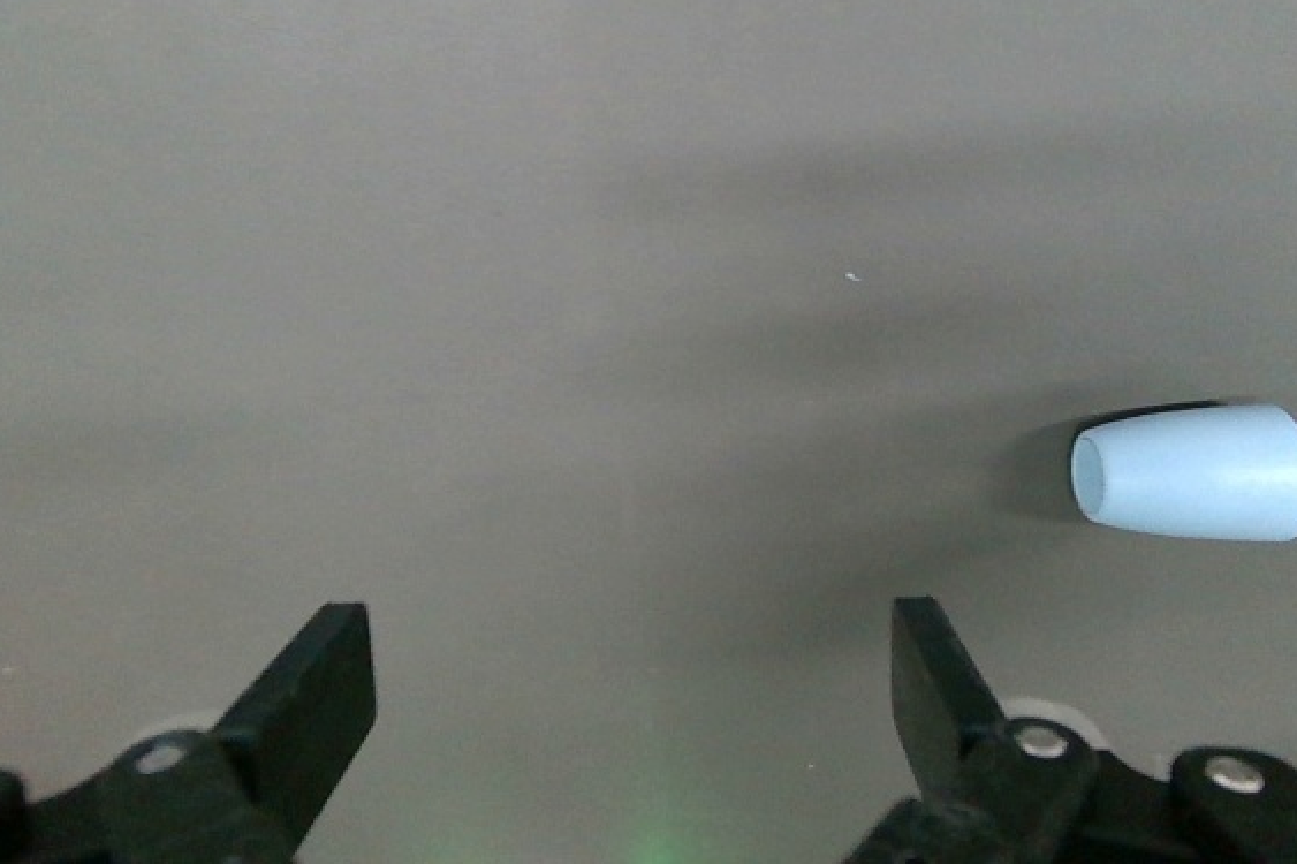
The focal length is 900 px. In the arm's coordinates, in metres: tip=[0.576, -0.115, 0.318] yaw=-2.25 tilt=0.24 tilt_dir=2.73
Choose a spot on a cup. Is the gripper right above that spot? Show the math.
Cup: at (1224, 473)
Spot straight below the gripper: (628, 245)
Offset right in the image: about 0.313 m
Offset up in the image: about -0.125 m
Image right, in the arm's axes = (cos(yaw), sin(yaw)) = (cos(-2.25), sin(-2.25)) = (-0.628, -0.778)
Image up, in the arm's axes = (-sin(yaw), cos(yaw)) = (0.778, -0.628)
Move = offset right * image right + offset up * image up = 0.313 * (-0.628, -0.778) + (-0.125) * (0.778, -0.628) = (-0.294, -0.165) m
Goal = tip + move = (0.576, -0.115) + (-0.294, -0.165) = (0.282, -0.280) m
Length of the move = sqrt((-0.294)^2 + (-0.165)^2) = 0.337 m
Lined up (within 0.02 m)? 0.337 >= 0.02, so no
